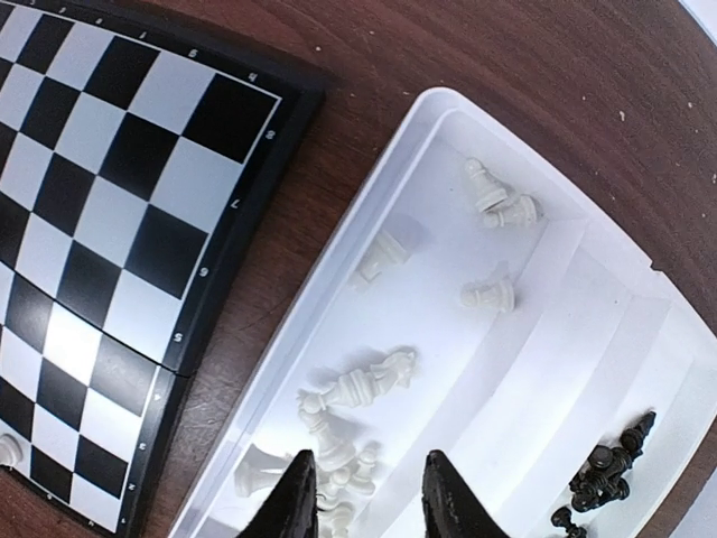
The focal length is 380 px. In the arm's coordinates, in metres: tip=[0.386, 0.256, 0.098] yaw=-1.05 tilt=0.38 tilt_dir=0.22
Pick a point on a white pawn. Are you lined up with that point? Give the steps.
White pawn: pixel (521, 213)
Where the gripper would land: (350, 383)
Error right in the image: about 0.080 m
Error up in the image: about 0.074 m
Image right, in the arm's axes = (cos(yaw), sin(yaw)) = (cos(-1.05), sin(-1.05)) = (0.498, -0.867)
Image up, in the arm's axes = (-sin(yaw), cos(yaw)) = (0.867, 0.498)
Move = error right * image right + error up * image up = 0.080 * (0.498, -0.867) + 0.074 * (0.867, 0.498) = (0.104, -0.033) m
Goal = tip + move = (0.386, 0.256) + (0.104, -0.033) = (0.490, 0.223) m
Distance to move = sqrt(0.104^2 + (-0.033)^2) = 0.109 m
Lined up (within 0.02 m)? 0.109 >= 0.02, so no
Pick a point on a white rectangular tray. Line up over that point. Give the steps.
White rectangular tray: pixel (517, 392)
Where the gripper would land: (350, 383)
Error right in the image: about 0.089 m
Error up in the image: about -0.018 m
Image right, in the arm's axes = (cos(yaw), sin(yaw)) = (cos(-1.05), sin(-1.05)) = (0.498, -0.867)
Image up, in the arm's axes = (-sin(yaw), cos(yaw)) = (0.867, 0.498)
Move = error right * image right + error up * image up = 0.089 * (0.498, -0.867) + (-0.018) * (0.867, 0.498) = (0.029, -0.086) m
Goal = tip + move = (0.386, 0.256) + (0.029, -0.086) = (0.415, 0.170) m
Distance to move = sqrt(0.029^2 + (-0.086)^2) = 0.091 m
Lined up before the move (within 0.02 m)? 0.091 >= 0.02, so no
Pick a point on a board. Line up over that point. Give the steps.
Board: pixel (150, 135)
Where the gripper would land: (350, 383)
Error right in the image: about -0.086 m
Error up in the image: about 0.110 m
Image right, in the arm's axes = (cos(yaw), sin(yaw)) = (cos(-1.05), sin(-1.05)) = (0.498, -0.867)
Image up, in the arm's axes = (-sin(yaw), cos(yaw)) = (0.867, 0.498)
Move = error right * image right + error up * image up = -0.086 * (0.498, -0.867) + 0.110 * (0.867, 0.498) = (0.053, 0.129) m
Goal = tip + move = (0.386, 0.256) + (0.053, 0.129) = (0.439, 0.385) m
Distance to move = sqrt(0.053^2 + 0.129^2) = 0.139 m
Lined up before the move (within 0.02 m)? 0.139 >= 0.02, so no
